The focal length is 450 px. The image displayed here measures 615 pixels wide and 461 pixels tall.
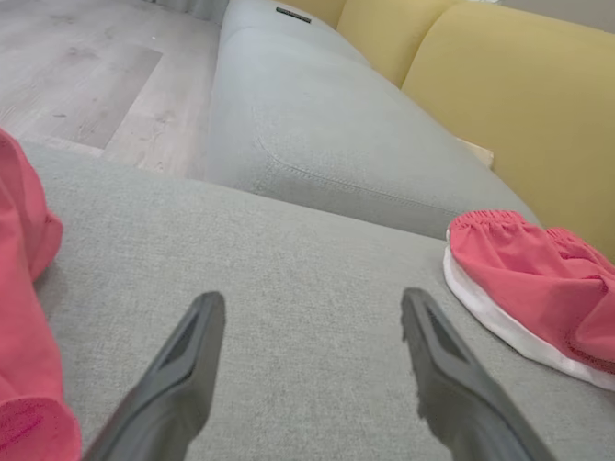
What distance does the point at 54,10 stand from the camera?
222.5cm

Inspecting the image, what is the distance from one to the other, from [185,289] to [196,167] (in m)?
1.079

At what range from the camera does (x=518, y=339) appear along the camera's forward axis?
1.019ft

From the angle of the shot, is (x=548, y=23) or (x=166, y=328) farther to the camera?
(x=548, y=23)

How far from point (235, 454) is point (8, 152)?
0.516 ft

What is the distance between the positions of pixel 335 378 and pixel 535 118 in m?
0.929

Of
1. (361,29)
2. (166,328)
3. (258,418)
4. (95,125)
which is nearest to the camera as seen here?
(258,418)

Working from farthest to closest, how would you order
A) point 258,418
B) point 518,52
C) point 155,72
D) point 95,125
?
point 155,72
point 95,125
point 518,52
point 258,418

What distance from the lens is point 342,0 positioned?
266.9 cm

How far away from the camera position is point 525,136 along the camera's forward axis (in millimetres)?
985

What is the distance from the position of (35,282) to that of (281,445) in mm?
148

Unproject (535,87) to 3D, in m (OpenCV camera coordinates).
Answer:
(0.500, -0.314, 0.999)

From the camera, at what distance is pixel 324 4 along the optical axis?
2.682 m

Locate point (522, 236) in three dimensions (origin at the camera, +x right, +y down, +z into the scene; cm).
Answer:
(17.6, 0.5, 36.6)

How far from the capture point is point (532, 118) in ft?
3.211

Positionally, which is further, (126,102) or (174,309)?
(126,102)

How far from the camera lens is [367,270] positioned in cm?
34.7

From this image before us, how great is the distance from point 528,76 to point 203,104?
1.175m

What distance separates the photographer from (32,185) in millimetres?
206

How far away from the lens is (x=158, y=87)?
5.779 feet

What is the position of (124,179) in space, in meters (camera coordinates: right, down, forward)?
(-0.145, -0.040, 0.360)

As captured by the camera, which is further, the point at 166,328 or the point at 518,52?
the point at 518,52

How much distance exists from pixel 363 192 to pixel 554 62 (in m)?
0.622
